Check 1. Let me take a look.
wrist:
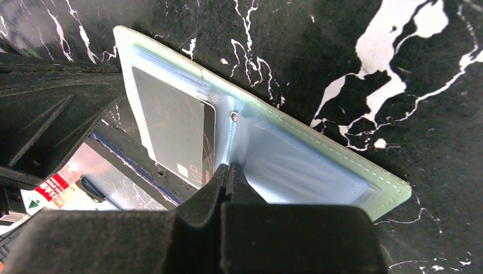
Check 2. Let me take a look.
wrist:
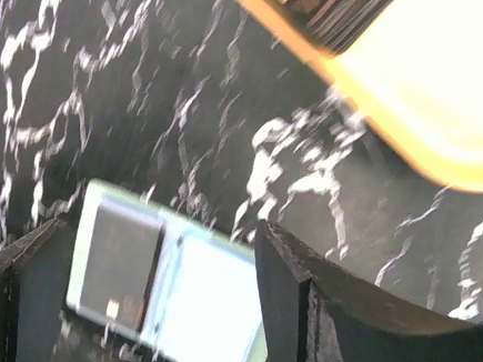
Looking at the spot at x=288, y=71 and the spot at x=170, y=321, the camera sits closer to the spot at x=288, y=71.
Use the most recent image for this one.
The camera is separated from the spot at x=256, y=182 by 305 millimetres.
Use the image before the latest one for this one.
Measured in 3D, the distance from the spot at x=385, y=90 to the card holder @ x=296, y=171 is 54 millimetres.
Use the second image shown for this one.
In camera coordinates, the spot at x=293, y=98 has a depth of 287 millimetres.
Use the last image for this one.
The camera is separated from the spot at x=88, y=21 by 324 millimetres.
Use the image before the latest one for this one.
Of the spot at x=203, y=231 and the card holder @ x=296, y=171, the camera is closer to the spot at x=203, y=231.
